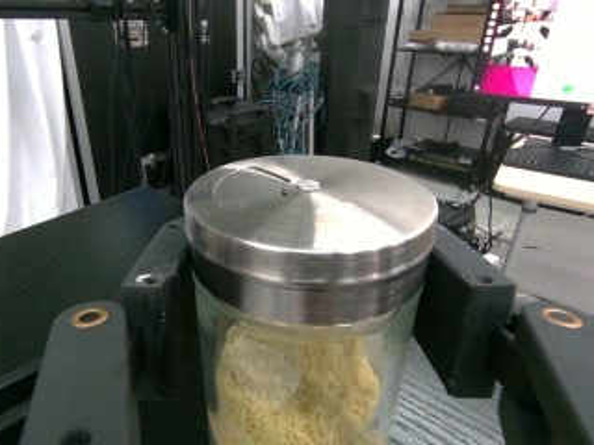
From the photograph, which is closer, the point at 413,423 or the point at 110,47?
the point at 413,423

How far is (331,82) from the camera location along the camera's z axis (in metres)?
2.223

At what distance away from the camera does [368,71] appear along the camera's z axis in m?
2.219

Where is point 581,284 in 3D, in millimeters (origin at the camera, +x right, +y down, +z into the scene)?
(989, 217, 1490)

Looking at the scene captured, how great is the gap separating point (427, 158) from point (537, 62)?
5.356 feet

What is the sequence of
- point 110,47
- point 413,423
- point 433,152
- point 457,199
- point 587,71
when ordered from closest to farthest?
point 413,423
point 587,71
point 110,47
point 457,199
point 433,152

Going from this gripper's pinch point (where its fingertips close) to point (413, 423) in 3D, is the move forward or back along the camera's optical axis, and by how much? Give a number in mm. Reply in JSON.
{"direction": "forward", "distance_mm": 41}

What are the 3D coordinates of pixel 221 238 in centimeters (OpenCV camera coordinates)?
(-1.3, 0.3, 6.8)

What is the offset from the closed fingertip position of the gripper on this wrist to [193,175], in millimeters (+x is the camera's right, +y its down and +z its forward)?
(-340, -162, 1197)

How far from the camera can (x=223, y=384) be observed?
81 millimetres

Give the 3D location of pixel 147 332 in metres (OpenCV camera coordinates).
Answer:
(-0.026, 0.019, 0.069)

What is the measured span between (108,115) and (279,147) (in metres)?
0.857

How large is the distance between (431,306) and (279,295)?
0.120 feet

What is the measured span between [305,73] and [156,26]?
813 millimetres

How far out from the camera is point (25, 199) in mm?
1478

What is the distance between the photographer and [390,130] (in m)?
3.274

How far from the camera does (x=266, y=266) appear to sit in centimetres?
6.6

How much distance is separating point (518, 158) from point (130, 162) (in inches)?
63.13

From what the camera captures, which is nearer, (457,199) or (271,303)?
(271,303)

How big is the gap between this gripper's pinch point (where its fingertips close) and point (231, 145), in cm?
182.0

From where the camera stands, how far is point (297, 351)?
7.2 cm

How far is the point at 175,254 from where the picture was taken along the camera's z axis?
3.09 inches

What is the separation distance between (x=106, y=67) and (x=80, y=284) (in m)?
1.776

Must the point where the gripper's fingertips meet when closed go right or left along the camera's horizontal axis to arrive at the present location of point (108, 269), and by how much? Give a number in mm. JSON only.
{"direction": "left", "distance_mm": 107}

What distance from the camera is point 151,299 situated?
0.067m

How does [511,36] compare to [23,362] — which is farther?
[511,36]

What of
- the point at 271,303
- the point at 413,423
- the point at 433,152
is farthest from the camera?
the point at 433,152
